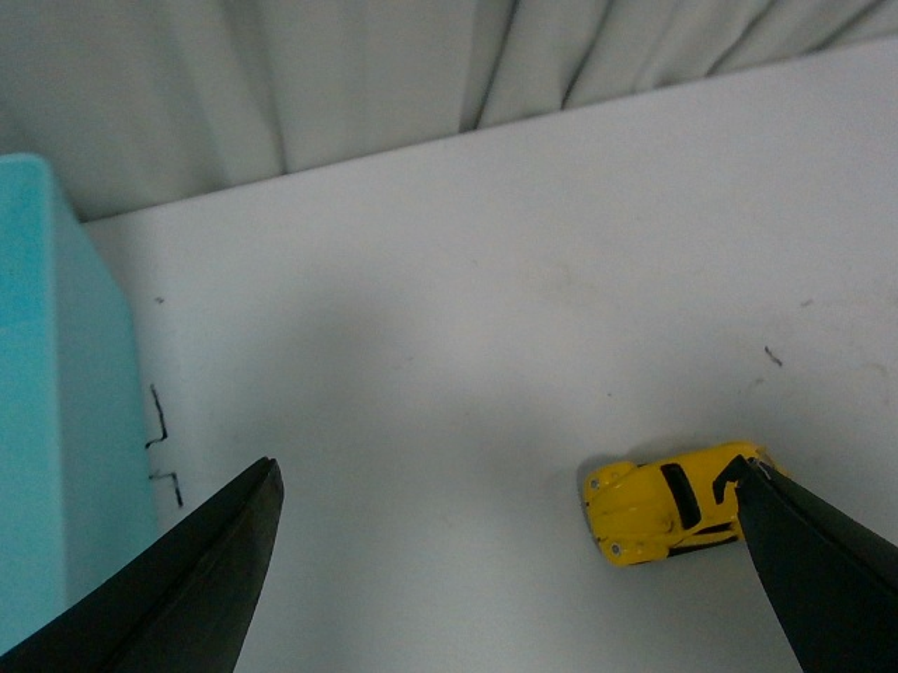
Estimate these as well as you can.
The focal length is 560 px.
* **the yellow beetle toy horizontal offset from tool tip:** 90 mm to the right
* **Image up/down needed from the gripper's centerline for the yellow beetle toy:** down
* **approach-axis distance from fingertips to the yellow beetle toy:** 107 mm
